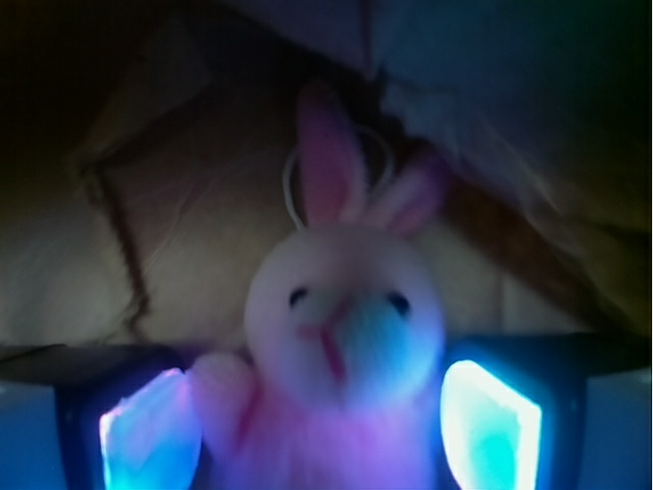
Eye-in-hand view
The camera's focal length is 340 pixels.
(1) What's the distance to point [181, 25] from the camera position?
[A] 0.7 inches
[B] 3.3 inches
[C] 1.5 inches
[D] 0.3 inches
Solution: B
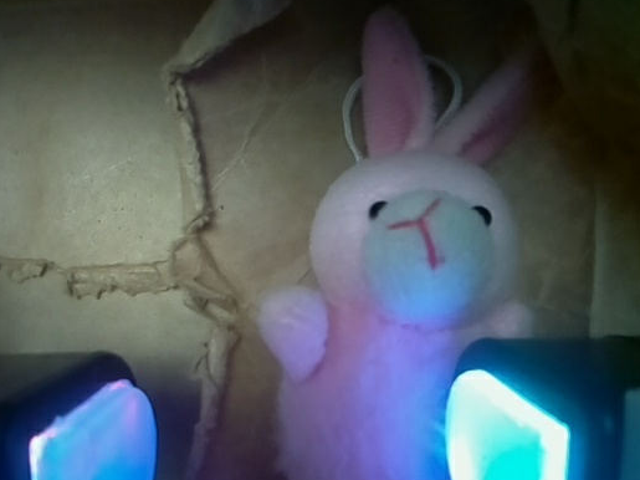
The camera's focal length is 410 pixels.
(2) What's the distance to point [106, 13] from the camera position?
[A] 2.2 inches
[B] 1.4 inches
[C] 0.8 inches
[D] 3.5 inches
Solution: D
